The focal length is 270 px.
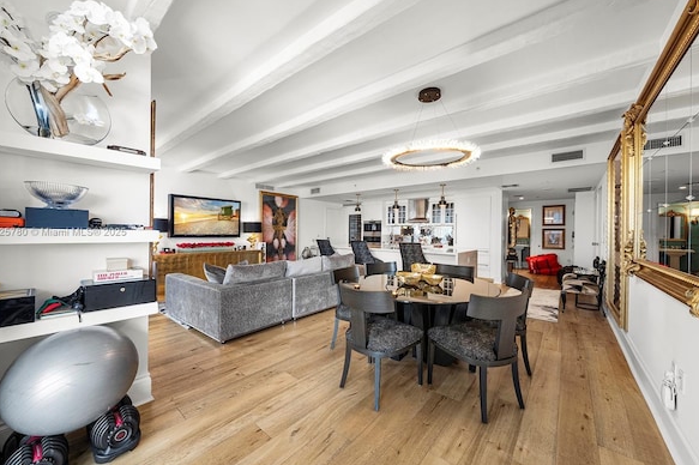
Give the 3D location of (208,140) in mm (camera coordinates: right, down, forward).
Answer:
(-2299, -1498, 4478)

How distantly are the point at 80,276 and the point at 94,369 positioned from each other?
77 cm

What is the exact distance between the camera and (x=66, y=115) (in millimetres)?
1634

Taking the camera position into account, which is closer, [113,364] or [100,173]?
[113,364]

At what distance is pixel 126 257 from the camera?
196 centimetres

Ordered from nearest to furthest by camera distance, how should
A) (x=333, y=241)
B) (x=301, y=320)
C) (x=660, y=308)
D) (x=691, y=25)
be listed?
(x=691, y=25) → (x=660, y=308) → (x=301, y=320) → (x=333, y=241)

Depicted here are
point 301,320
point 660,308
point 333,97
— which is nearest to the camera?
point 660,308

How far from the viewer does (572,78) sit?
7.53 feet

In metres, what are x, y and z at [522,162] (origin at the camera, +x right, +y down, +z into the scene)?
(3.01, -1.22, 4.61)

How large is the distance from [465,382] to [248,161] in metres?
5.48

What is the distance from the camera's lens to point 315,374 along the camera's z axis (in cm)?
236

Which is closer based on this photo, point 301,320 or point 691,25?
point 691,25

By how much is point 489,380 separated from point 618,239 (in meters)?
2.56

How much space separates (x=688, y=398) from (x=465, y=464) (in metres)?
1.20

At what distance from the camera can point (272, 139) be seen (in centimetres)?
392

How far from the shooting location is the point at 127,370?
57.8 inches

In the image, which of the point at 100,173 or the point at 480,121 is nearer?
the point at 100,173

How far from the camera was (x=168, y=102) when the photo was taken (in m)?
3.22

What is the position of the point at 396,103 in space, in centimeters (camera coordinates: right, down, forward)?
(55, -148, 309)

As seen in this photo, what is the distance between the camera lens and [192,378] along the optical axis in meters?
2.33

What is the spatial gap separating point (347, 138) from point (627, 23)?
296cm

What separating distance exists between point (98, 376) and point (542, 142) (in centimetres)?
500

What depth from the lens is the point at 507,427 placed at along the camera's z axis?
5.61ft
